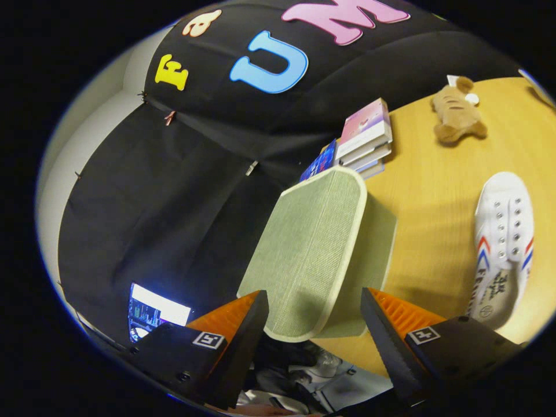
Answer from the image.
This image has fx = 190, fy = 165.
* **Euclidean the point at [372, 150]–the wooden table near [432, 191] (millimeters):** 178
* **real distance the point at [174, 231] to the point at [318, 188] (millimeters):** 944
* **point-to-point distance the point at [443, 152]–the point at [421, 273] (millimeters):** 284
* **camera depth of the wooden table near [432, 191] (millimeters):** 258
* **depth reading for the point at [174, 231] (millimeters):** 941
